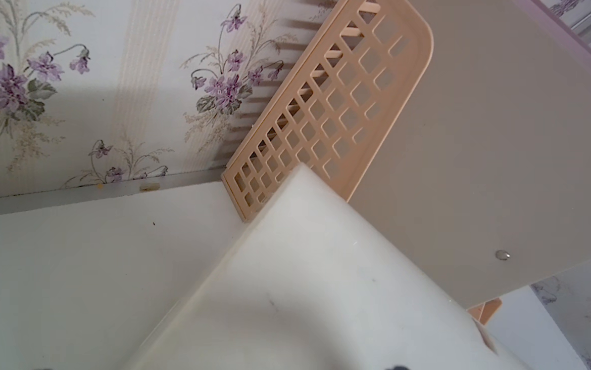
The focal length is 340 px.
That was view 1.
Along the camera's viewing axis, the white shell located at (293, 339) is 116 millimetres out.
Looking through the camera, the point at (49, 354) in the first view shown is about 243 millimetres away.
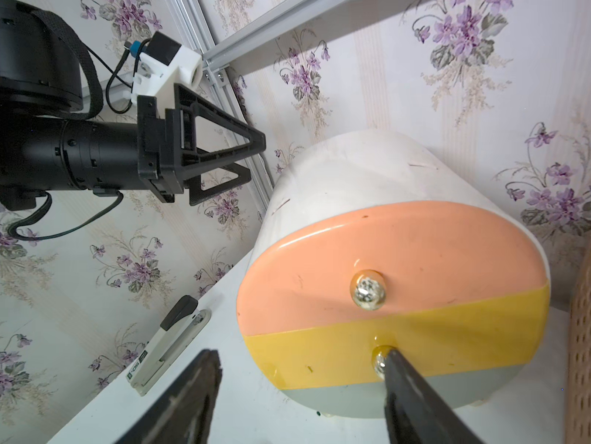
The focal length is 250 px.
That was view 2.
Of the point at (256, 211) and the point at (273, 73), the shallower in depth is the point at (273, 73).
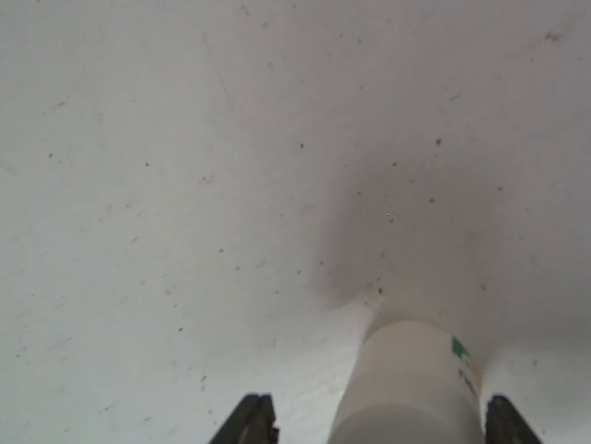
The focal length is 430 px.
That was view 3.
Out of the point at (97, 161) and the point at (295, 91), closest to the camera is the point at (295, 91).
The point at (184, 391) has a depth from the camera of 148 millimetres.
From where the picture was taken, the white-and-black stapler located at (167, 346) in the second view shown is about 429 millimetres away.
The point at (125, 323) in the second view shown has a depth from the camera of 492 millimetres.
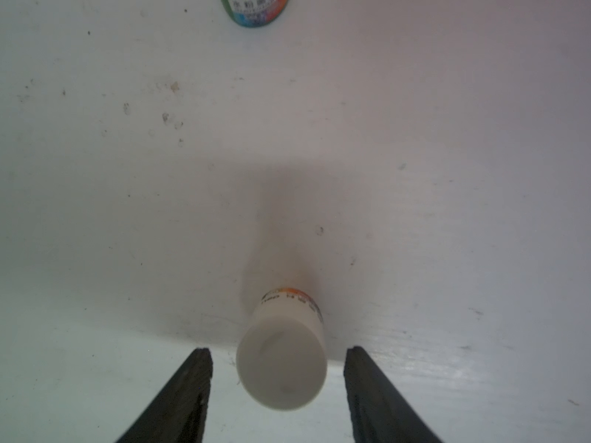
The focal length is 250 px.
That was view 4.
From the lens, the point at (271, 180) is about 117 millimetres away.
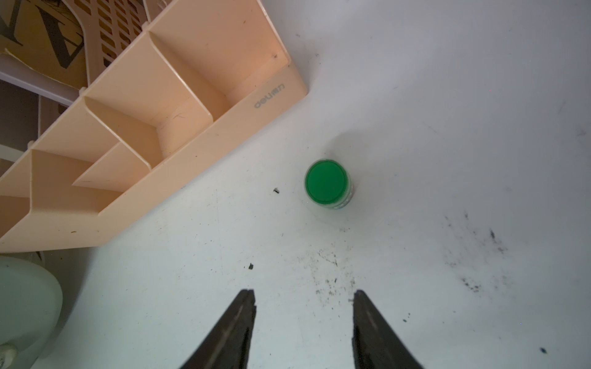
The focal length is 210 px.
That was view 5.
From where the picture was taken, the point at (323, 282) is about 170 millimetres away.
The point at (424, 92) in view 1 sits 325 millimetres from the camera.
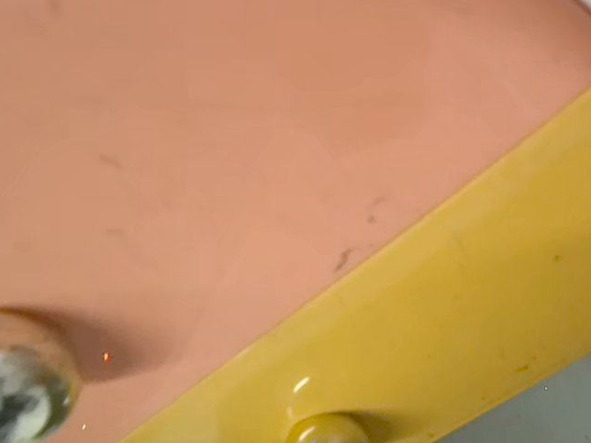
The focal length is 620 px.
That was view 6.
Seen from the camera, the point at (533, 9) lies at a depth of 83 millimetres.
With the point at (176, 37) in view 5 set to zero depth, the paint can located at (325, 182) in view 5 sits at -23 millimetres.
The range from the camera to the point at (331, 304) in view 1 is 132 millimetres.
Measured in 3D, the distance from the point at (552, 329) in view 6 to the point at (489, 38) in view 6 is 74 millimetres.
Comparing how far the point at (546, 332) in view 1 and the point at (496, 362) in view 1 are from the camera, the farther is the point at (546, 332) in view 1.
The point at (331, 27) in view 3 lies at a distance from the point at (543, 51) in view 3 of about 51 millimetres.
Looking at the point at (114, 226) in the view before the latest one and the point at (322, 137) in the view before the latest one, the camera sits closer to the point at (322, 137) in the view before the latest one.
